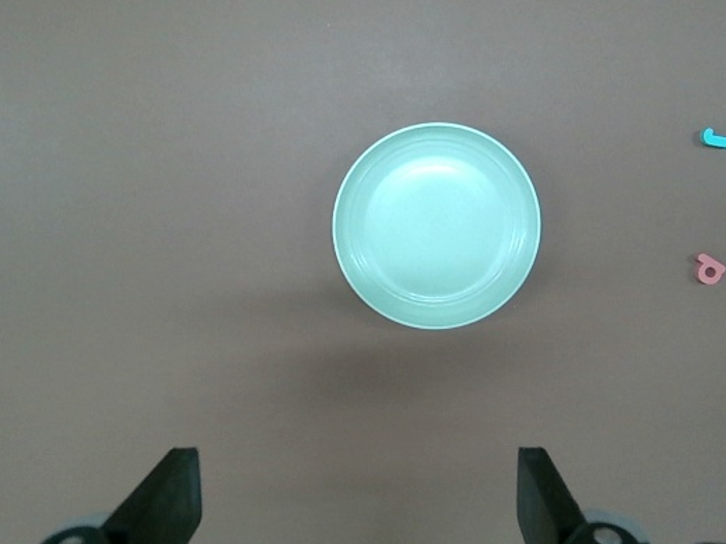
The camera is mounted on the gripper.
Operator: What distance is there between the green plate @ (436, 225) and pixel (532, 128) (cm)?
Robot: Roughly 13.2cm.
